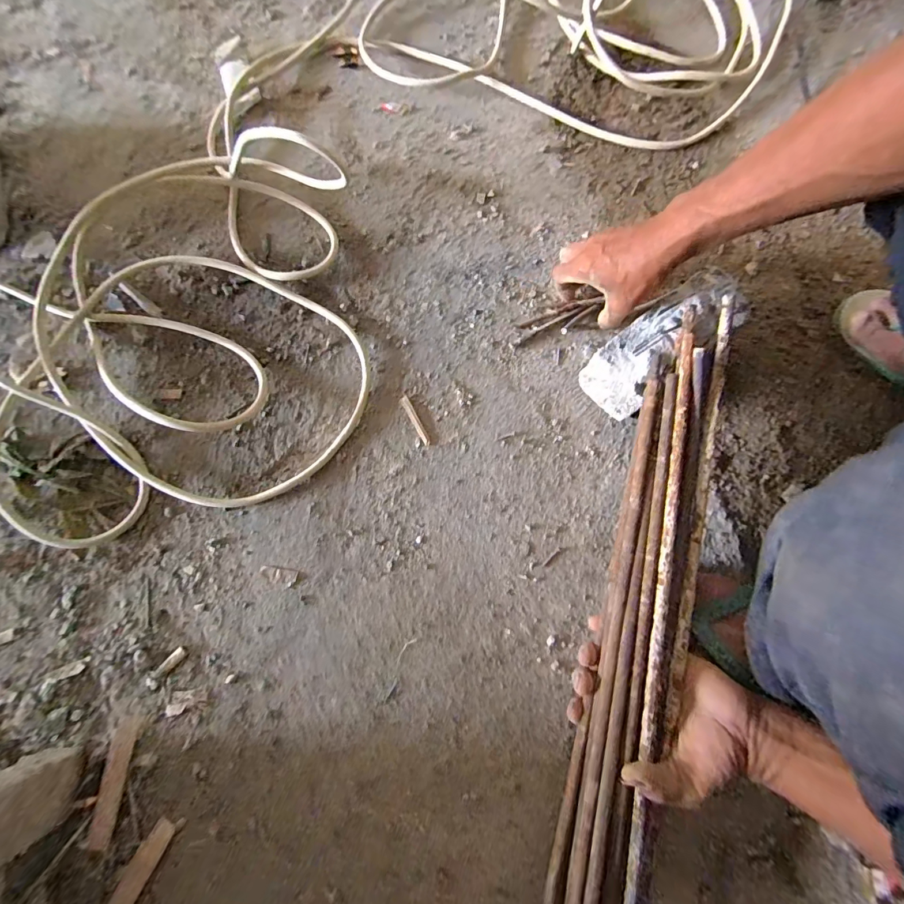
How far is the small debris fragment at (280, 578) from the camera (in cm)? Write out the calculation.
Edge pixels: (259, 573), (301, 580)
Actual span ≈ 4.2 cm
Span in the image = √((301 − 259)² + (580 − 573)²) = 43 px
Focal length ≈ 410 px
Depth = focal length × actual span / span in the image = 410 × 4.2 / 43 = 40.0 cm
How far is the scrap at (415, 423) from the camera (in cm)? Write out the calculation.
Edge pixels: (401, 396), (429, 446)
Actual span ≈ 6.5 cm
Span in the image = √((429 − 401)² + (446 − 396)²) = 57 px
Depth = focal length × actual span / span in the image = 410 × 6.5 / 57 = 46.8 cm
